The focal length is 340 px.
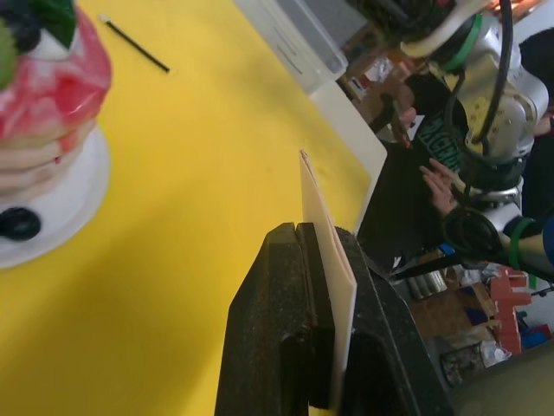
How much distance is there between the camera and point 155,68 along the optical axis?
252 mm

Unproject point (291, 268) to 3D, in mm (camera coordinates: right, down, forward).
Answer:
(3, 12, 67)

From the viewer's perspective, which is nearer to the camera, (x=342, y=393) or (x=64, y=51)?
(x=342, y=393)

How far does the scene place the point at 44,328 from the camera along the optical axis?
0.126 m

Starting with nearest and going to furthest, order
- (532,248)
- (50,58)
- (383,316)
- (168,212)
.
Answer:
(383,316)
(50,58)
(168,212)
(532,248)

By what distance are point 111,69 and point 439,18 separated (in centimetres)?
24.7

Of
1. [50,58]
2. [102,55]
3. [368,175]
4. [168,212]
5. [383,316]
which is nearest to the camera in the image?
[383,316]

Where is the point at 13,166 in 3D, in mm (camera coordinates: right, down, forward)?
(-84, -13, 108)

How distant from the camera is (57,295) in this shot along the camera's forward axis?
0.440ft

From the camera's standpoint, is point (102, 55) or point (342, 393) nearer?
point (342, 393)

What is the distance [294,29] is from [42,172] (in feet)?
1.383

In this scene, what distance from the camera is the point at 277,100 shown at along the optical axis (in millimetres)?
364

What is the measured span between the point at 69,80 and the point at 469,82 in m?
0.313

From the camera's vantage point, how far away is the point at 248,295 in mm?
64

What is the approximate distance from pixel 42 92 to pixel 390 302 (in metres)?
0.110

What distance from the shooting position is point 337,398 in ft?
0.198

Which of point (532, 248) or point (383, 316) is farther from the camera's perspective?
point (532, 248)

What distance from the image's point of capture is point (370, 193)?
405 millimetres

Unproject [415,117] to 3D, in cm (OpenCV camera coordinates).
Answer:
(38.9, -25.6, 96.7)

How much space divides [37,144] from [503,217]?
411 mm

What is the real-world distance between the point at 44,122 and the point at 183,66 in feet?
0.653

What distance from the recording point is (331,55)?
1.662ft

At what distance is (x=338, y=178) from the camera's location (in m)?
0.371
